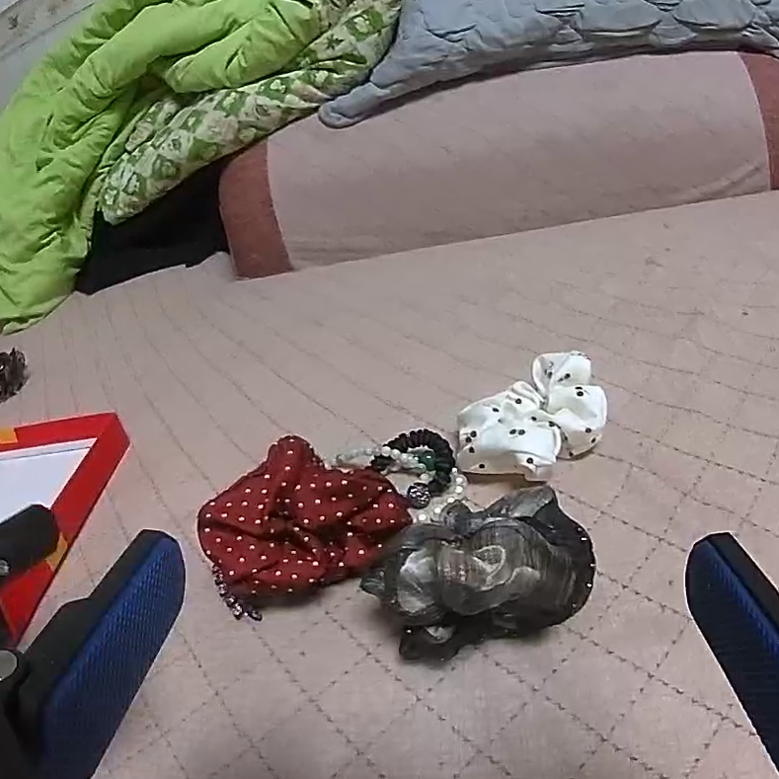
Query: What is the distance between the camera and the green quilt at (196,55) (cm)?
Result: approx. 70.9 cm
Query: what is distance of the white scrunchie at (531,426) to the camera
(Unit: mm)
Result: approx. 308 mm
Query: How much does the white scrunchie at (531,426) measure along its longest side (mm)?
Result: approx. 87 mm
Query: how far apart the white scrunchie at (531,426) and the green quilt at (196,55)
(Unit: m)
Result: approx. 0.712 m
